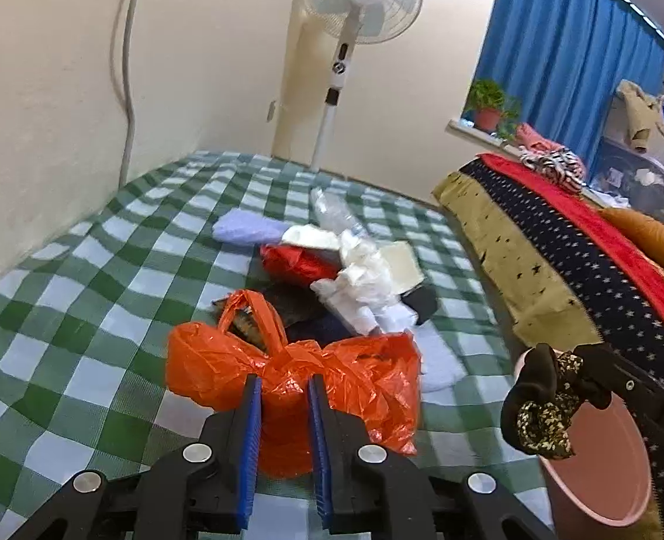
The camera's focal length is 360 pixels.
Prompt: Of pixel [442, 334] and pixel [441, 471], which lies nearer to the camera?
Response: pixel [441, 471]

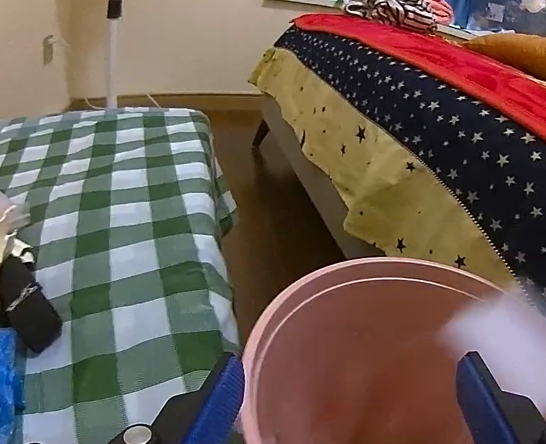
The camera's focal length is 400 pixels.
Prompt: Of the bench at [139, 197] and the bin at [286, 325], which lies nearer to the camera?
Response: the bin

